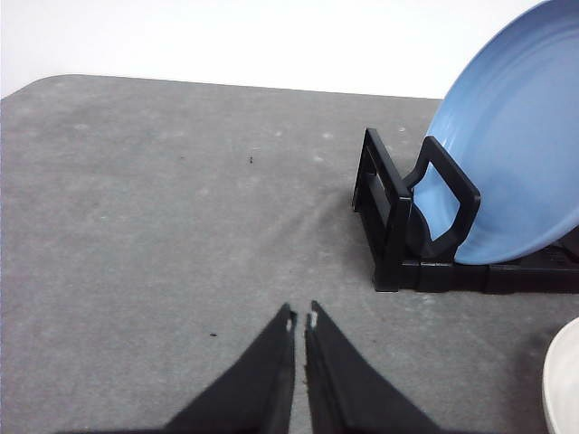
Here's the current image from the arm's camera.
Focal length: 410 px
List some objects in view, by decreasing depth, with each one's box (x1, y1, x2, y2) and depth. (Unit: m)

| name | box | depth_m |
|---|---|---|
| blue plate | [414, 0, 579, 264] | 0.327 |
| black dish rack | [353, 128, 579, 294] | 0.302 |

